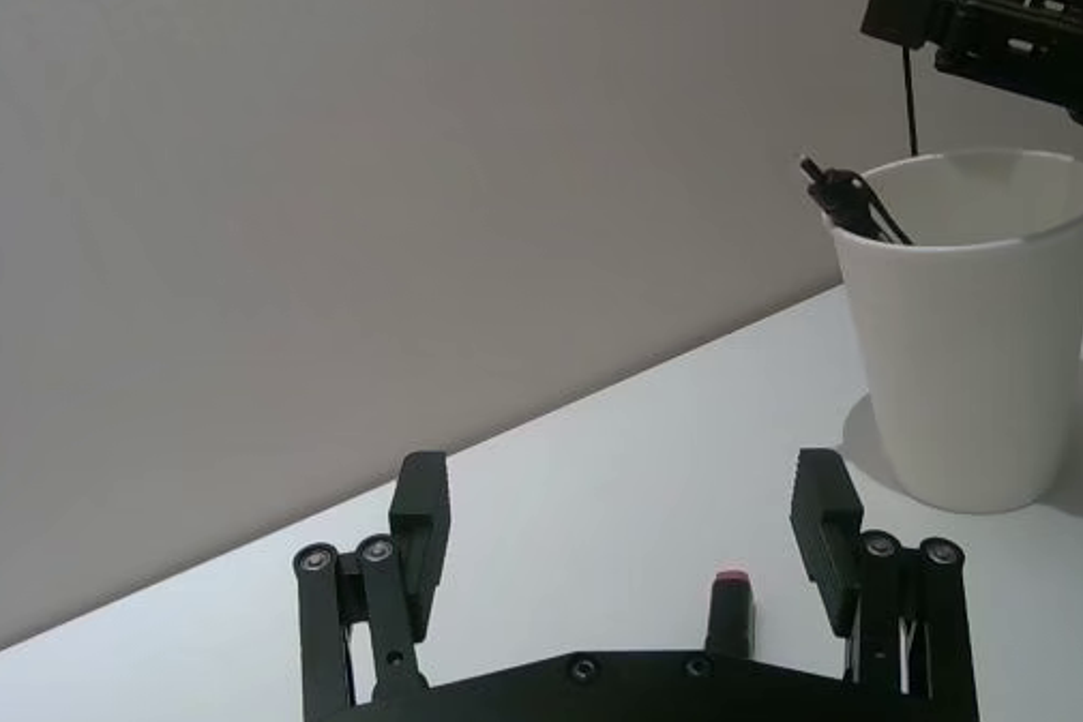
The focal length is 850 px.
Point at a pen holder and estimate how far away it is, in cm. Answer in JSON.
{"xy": [974, 335], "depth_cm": 26.1}
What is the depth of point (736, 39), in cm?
42.0
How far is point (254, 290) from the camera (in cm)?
36.4
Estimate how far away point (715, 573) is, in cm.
31.1
